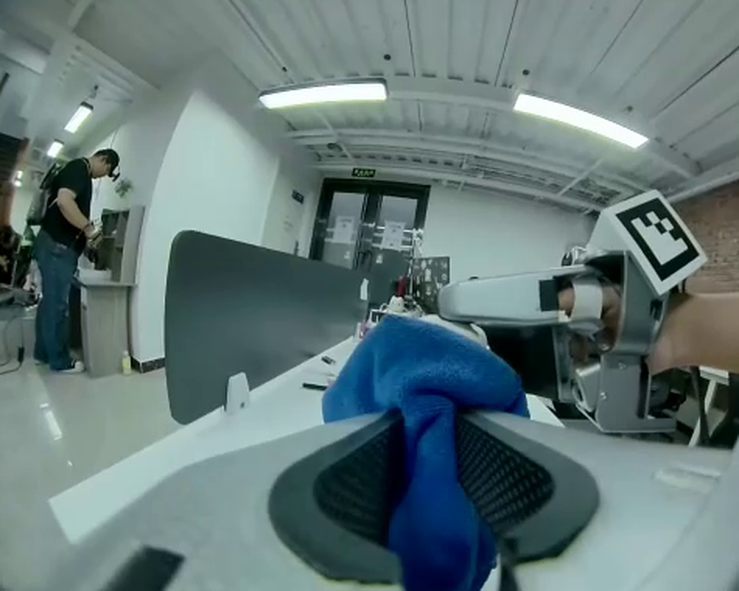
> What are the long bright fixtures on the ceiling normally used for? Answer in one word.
Lighting
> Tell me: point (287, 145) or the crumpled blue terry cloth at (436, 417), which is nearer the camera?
The crumpled blue terry cloth at (436, 417) is the nearer one.
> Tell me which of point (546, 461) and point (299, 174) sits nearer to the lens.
Point (546, 461), by the look of it.
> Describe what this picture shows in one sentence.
A gripper holds a bunched-up blue cloth over a white desk in an office-like room, with another gripper device bearing a black-and-white marker on the right and a person standing in the background on the left.
